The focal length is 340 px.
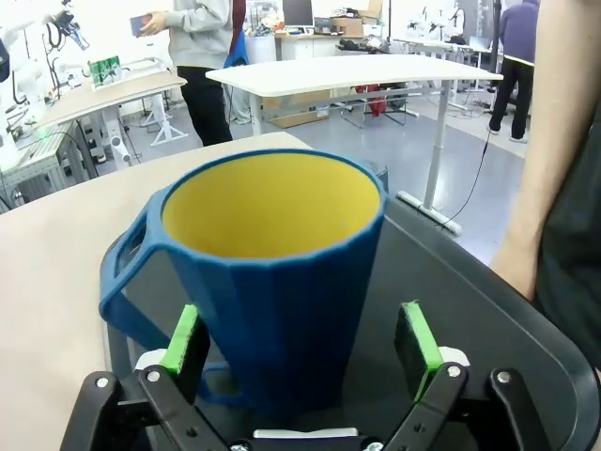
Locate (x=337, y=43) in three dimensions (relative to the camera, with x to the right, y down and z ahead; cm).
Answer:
(39.1, -206.3, 325.1)

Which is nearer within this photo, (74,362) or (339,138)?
(74,362)

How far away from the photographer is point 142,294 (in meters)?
0.235

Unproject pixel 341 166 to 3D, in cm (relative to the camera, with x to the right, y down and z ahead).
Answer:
(1.6, -2.7, 13.1)

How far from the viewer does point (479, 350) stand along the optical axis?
186 mm

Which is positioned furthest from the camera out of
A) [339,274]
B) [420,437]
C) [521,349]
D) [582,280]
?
[582,280]

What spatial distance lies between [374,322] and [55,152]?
52.97 inches

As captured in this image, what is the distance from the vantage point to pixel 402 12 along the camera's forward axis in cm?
392.5

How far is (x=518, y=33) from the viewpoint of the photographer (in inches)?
81.55

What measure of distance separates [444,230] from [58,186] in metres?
1.869

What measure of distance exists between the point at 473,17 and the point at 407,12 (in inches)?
53.17

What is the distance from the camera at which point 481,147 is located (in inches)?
106.39

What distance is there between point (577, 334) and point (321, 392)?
214mm

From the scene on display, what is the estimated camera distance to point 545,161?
25.4cm

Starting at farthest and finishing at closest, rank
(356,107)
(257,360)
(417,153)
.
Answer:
(356,107)
(417,153)
(257,360)

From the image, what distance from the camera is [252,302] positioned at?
91 millimetres

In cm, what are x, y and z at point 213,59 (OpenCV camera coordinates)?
(-41.7, -83.2, 142.8)

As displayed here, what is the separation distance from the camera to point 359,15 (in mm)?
3314

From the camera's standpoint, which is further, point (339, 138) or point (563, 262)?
point (339, 138)

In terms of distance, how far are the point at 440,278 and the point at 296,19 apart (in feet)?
11.974

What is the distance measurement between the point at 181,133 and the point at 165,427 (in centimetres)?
341.4

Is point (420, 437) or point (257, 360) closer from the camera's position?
point (420, 437)

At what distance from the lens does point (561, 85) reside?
0.699 ft
